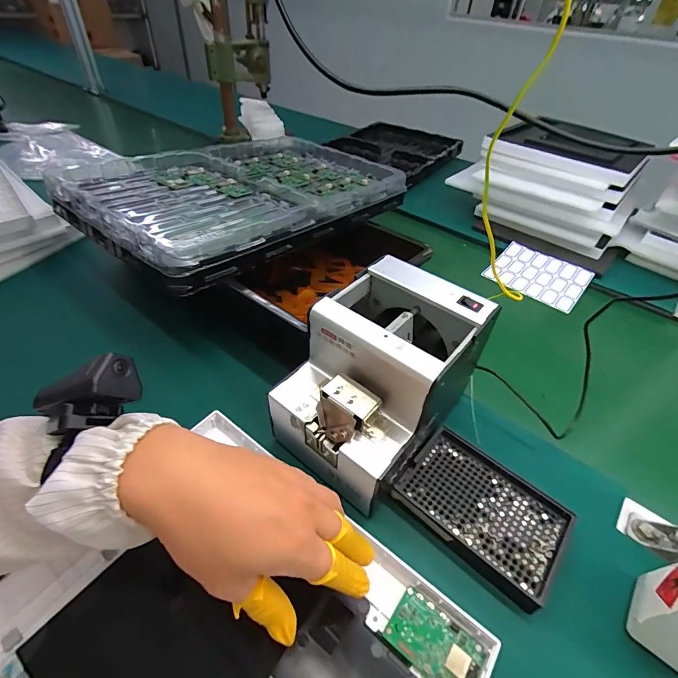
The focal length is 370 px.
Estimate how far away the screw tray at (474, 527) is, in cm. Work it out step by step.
Opposite edges: (411, 452), (553, 571)
True span ≈ 17.1 cm
Span in pixels = √((553 − 411)² + (571 − 452)²) = 185 px
Distance from the camera = focal length × true span ÷ span in pixels = 370 × 17.1 ÷ 185 = 34.2 cm
